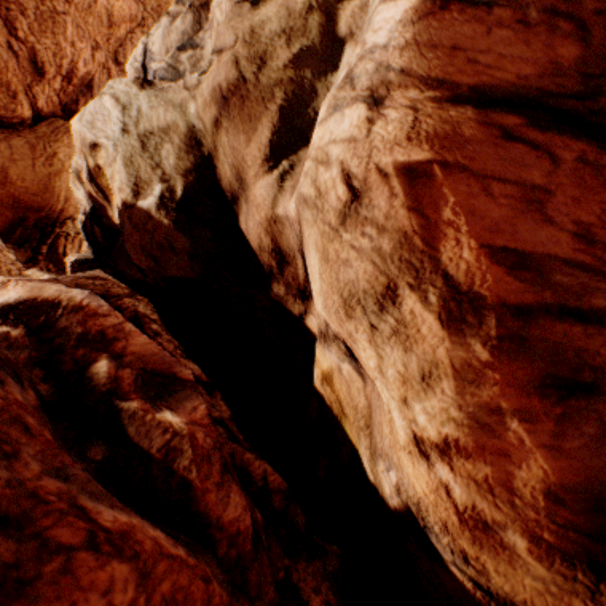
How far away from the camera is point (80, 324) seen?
5390mm

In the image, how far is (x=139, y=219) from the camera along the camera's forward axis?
30.0ft

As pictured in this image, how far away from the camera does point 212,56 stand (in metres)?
8.57

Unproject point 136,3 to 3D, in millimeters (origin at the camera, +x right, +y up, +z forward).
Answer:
(-8825, 15989, 26457)

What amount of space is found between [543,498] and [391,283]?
86.5 inches

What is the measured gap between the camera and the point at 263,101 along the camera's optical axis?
7.50 metres

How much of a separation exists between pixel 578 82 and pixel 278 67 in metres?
4.11

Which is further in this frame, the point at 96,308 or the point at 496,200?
the point at 96,308

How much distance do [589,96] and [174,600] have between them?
600cm

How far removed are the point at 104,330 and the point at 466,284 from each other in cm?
368

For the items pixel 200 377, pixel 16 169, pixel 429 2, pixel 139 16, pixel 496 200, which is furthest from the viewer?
pixel 139 16

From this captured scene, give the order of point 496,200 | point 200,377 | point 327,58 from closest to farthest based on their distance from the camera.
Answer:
1. point 496,200
2. point 327,58
3. point 200,377

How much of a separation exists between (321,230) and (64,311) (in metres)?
2.80

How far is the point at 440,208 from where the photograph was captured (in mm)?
4279

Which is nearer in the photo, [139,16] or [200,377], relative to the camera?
[200,377]

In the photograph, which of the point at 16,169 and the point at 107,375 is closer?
the point at 107,375

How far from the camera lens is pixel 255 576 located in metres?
4.50

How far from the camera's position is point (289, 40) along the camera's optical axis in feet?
24.4

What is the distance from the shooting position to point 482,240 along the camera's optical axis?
4214 millimetres

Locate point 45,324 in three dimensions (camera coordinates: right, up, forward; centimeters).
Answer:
(-256, -19, 525)

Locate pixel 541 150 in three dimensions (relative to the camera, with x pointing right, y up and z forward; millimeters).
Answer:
(2388, 1533, 4892)

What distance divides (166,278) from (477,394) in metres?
6.41

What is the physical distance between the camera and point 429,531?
5202mm
